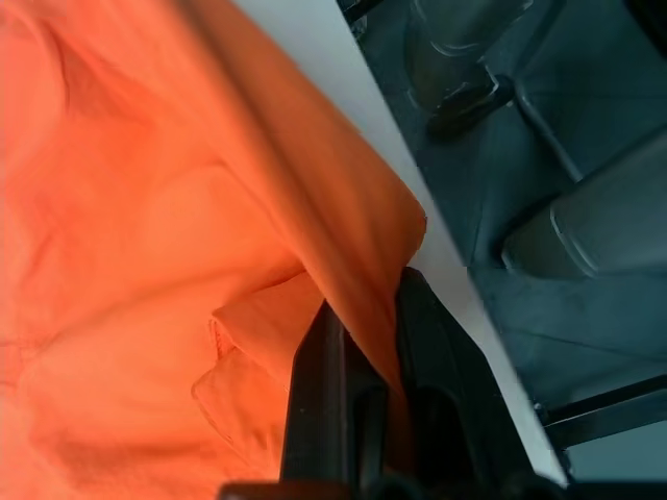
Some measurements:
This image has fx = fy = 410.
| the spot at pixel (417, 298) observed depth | 73mm |
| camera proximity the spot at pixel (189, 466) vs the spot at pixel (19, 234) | the spot at pixel (189, 466) |
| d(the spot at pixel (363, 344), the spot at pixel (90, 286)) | 146mm |
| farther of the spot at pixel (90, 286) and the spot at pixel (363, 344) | the spot at pixel (90, 286) |
